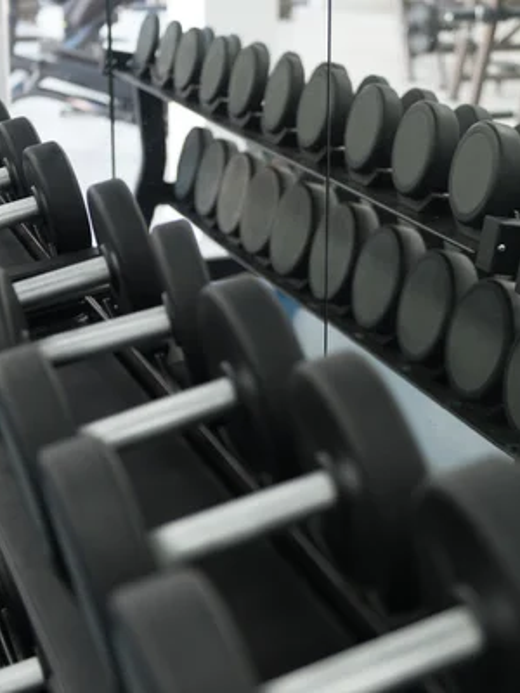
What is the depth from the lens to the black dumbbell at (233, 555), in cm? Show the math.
Opposite edges: (75, 582), (425, 465)
Real size across the line of sight ~ 21.0 cm
Apparent size = sqrt((425 - 75)**2 + (582 - 465)**2) = 369 px
Focal length ~ 1000 px
Distance = focal length * real size / apparent size = 1000 * 21.0 / 369 = 56.9 cm
